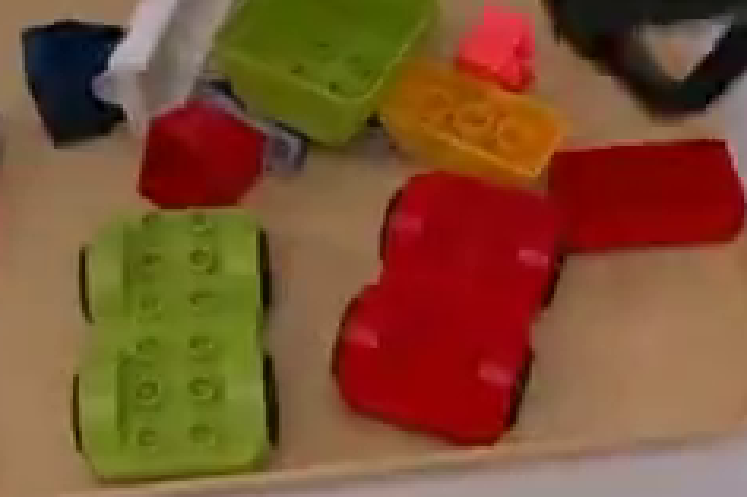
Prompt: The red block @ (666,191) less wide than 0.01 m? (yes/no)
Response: No.

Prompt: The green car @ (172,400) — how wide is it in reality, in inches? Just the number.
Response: 2.4

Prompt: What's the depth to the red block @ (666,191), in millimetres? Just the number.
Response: 440

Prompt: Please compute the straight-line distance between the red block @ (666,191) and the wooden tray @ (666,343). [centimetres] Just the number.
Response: 5.4

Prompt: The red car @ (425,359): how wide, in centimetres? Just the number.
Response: 6.0

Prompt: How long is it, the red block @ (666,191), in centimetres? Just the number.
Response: 6.7

